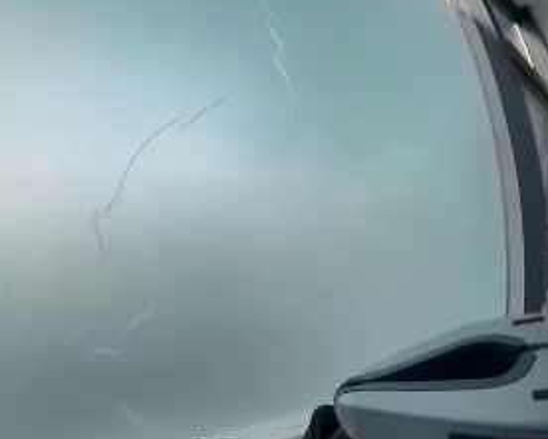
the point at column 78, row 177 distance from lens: 360 millimeters
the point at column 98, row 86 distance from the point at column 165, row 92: 101 millimeters
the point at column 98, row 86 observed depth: 398 millimeters
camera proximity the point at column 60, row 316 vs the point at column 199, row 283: the point at column 60, row 316
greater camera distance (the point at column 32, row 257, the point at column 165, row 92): the point at column 165, row 92
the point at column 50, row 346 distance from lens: 296 millimeters
